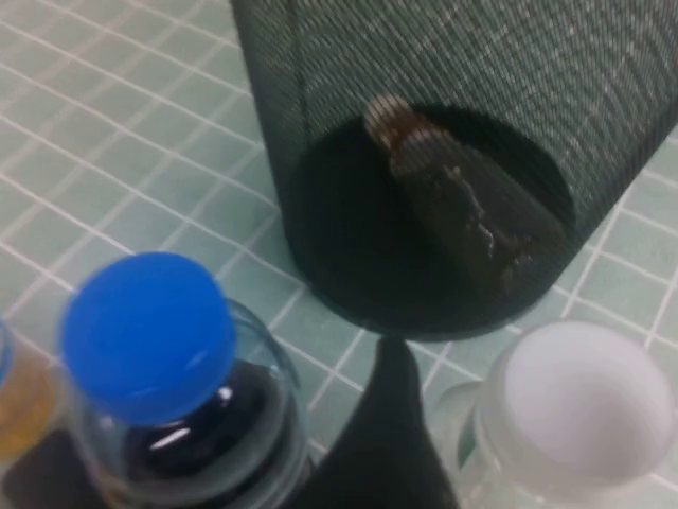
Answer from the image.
Pixel 86,417 has a depth from the camera of 17.1 cm.
The photo places pixel 210,470 at a depth of 18.0 cm.
Relative to the camera, pixel 21,122 is deeper than pixel 387,456 by 41.5 cm.
The photo places pixel 51,385 at a depth of 36.8 cm.
Seen from the camera, pixel 253,164 lies at a depth of 46.2 cm.
The camera is separated from pixel 267,274 by 40.9 cm.
